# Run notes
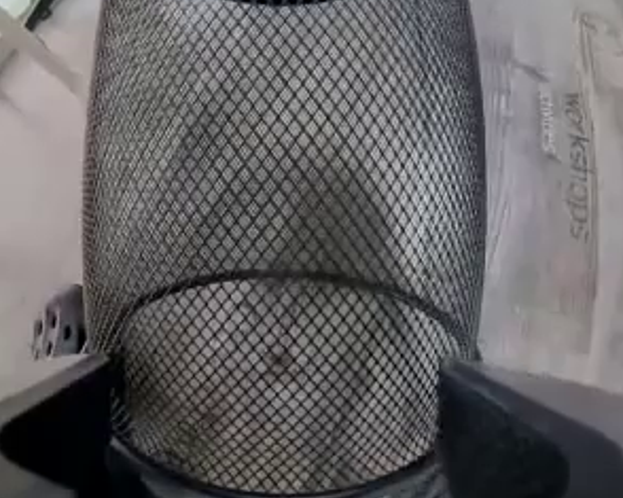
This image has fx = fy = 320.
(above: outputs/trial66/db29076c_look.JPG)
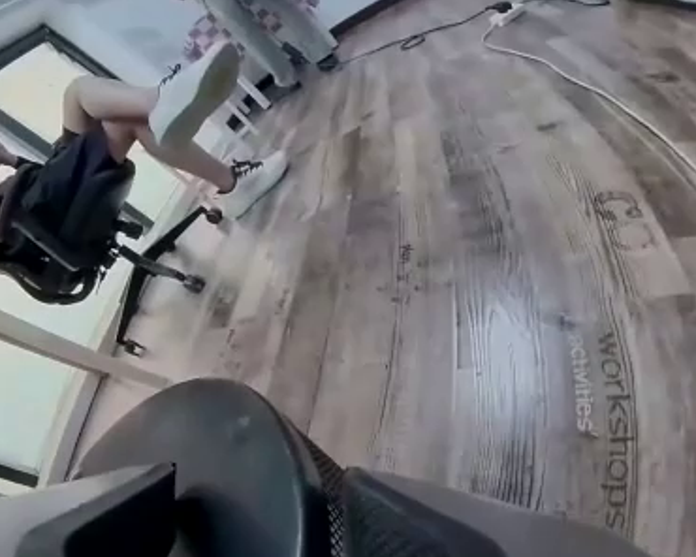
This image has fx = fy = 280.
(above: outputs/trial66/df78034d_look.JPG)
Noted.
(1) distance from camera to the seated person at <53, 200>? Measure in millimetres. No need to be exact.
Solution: about 554 millimeters
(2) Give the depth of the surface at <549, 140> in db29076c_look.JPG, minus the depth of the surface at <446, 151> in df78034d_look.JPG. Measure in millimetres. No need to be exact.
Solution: -285 millimeters
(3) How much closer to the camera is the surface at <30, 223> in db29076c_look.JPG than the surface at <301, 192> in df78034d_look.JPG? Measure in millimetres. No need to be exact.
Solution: 390 millimeters
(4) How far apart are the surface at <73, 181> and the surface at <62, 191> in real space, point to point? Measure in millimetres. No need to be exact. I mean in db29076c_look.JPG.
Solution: about 28 millimeters
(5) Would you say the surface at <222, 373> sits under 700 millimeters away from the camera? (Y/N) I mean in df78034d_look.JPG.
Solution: Y
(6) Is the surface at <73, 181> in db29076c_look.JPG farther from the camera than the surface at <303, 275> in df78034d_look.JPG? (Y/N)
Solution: N
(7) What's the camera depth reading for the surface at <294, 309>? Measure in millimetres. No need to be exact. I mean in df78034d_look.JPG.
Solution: about 546 millimeters
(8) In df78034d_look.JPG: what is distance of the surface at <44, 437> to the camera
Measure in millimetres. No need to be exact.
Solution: about 743 millimeters
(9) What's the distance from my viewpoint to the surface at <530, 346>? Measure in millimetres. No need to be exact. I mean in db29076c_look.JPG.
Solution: about 263 millimeters
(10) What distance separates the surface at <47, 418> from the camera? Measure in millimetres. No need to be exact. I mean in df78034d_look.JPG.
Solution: about 796 millimeters
